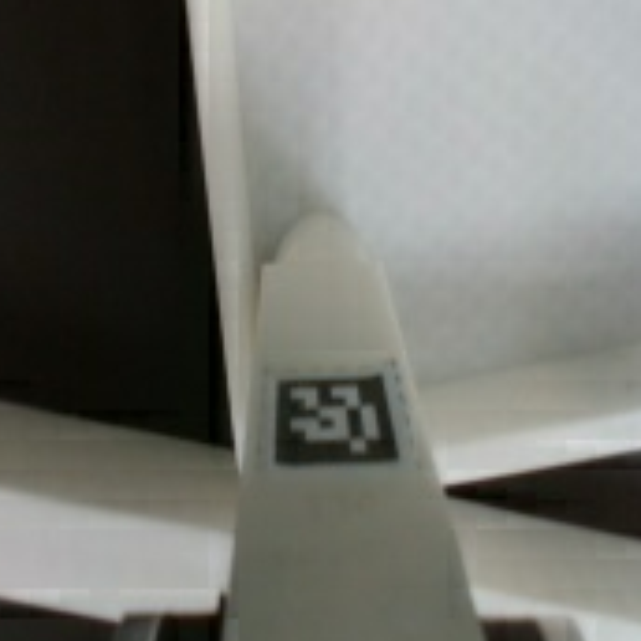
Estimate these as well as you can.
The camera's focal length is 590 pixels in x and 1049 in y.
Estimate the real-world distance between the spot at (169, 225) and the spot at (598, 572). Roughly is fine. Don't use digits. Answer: Fourteen centimetres
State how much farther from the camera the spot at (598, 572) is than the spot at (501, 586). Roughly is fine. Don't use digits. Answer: Three centimetres
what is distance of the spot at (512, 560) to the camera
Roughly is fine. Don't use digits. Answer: Seventeen centimetres
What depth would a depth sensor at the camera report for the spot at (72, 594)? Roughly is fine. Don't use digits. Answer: Seventeen centimetres
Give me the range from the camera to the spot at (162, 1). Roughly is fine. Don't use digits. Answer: Seventeen centimetres
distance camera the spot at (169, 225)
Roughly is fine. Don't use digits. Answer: Eighteen centimetres
